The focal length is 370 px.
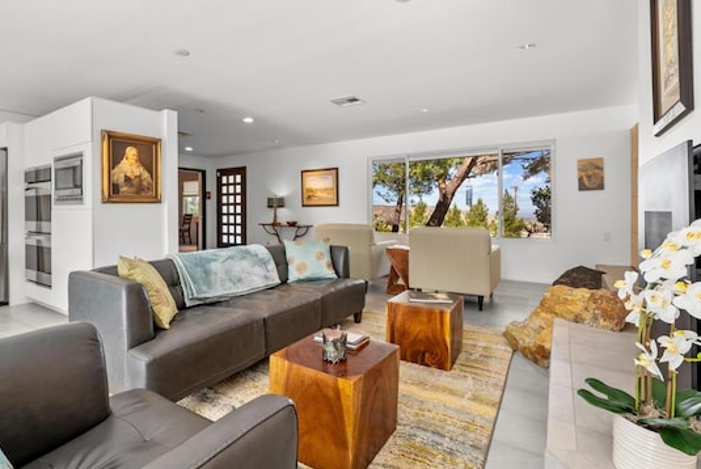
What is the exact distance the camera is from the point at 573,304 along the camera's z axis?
2.84 m

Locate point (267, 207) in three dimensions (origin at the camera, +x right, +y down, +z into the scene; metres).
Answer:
(-1.91, -0.63, 8.40)

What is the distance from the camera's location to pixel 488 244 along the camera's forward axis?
13.7 feet

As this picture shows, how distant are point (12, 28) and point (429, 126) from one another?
5.32 meters

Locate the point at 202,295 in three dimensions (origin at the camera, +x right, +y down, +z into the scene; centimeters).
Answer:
(-112, 46, 277)

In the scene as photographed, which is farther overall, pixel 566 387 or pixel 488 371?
pixel 488 371

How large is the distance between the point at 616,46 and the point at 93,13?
423cm

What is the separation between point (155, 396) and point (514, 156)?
19.5ft

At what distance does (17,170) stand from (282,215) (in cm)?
478

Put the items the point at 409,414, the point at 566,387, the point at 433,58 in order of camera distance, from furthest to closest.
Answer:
the point at 433,58 > the point at 409,414 > the point at 566,387

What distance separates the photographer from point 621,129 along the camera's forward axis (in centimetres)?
530

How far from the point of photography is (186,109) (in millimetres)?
4955

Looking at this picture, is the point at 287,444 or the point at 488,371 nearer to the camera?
the point at 287,444

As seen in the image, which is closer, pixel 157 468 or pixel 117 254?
pixel 157 468

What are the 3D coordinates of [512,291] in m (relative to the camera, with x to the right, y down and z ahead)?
(2.20, 0.77, 5.27)

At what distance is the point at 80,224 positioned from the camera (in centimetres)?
371

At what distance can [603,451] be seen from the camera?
128cm

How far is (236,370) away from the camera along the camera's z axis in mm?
2353

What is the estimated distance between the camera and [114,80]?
3.76 meters

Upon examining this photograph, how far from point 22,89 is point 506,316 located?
19.4 ft

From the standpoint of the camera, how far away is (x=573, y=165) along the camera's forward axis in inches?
219

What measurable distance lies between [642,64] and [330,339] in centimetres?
257

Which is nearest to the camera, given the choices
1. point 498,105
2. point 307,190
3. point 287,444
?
point 287,444
